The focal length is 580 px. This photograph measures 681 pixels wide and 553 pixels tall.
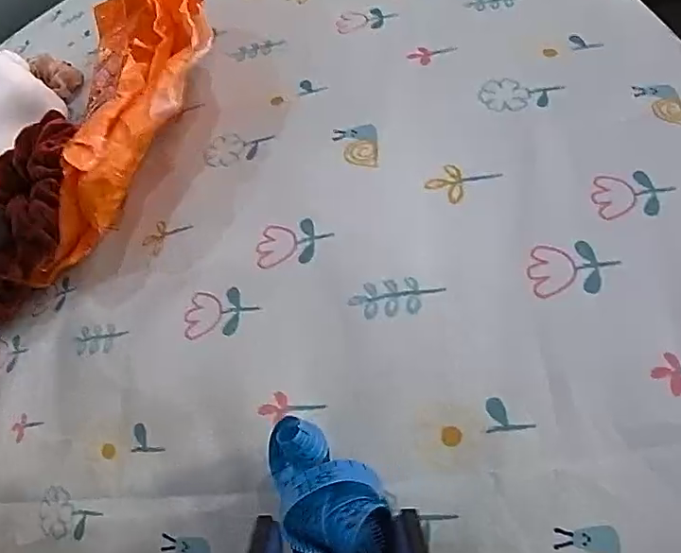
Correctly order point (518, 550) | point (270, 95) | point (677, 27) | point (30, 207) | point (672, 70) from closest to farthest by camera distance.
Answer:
1. point (518, 550)
2. point (672, 70)
3. point (30, 207)
4. point (270, 95)
5. point (677, 27)

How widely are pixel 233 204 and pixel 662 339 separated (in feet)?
0.436

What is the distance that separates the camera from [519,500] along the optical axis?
0.379 feet

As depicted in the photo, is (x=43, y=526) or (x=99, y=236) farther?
(x=99, y=236)

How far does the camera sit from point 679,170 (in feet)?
0.473

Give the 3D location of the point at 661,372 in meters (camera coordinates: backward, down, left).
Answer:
(-0.119, 0.019, -0.074)

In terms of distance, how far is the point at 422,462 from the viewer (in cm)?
12.7

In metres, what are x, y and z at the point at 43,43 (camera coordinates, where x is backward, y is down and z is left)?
(-0.343, -0.169, 0.198)

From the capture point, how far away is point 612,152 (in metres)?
0.154

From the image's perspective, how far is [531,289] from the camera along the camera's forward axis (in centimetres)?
14.0

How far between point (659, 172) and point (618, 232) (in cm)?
2.6

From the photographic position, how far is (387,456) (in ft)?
0.428

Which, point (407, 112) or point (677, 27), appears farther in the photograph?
point (677, 27)

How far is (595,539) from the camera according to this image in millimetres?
106

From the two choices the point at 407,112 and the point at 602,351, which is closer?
the point at 602,351

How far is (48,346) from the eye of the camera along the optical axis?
18.7 cm

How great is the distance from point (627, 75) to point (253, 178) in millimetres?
128

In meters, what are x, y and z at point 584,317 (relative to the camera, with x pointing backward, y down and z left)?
(-0.132, 0.008, -0.058)

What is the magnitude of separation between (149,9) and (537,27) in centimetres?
14.5

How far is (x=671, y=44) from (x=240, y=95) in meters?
0.158

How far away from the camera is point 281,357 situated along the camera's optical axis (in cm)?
15.3

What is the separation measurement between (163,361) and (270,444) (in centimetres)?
5.3

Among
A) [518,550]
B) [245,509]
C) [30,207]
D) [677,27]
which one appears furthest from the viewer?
[677,27]
